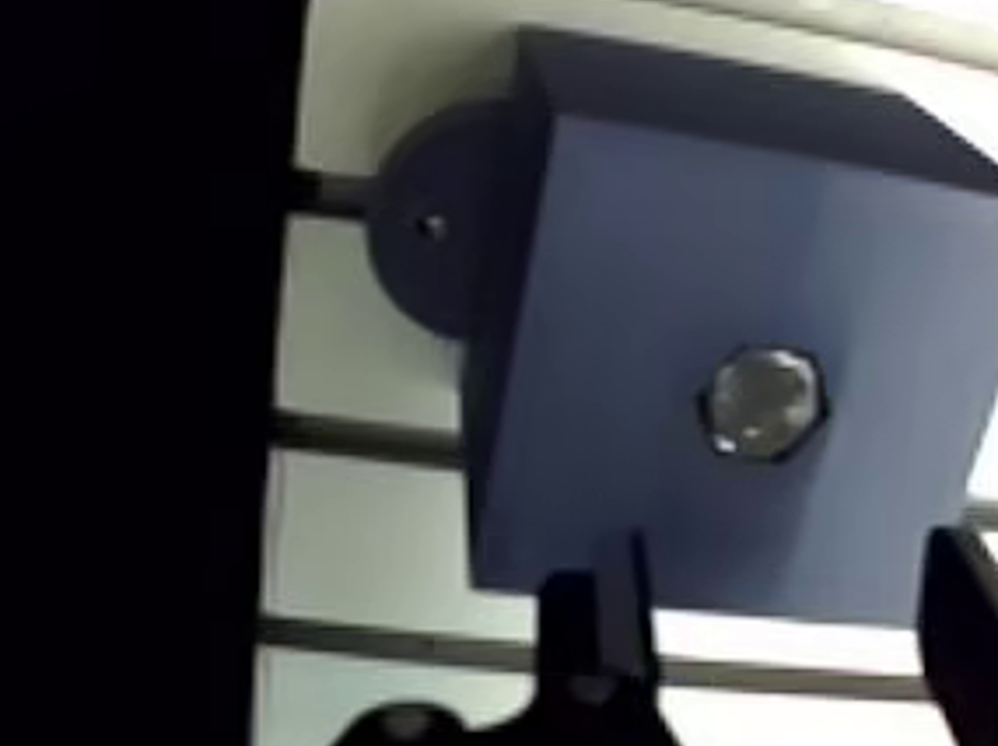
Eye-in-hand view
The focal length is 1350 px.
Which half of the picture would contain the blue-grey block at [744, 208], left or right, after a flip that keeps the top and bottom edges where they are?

Left.

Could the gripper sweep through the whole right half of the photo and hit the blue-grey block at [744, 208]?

Yes.

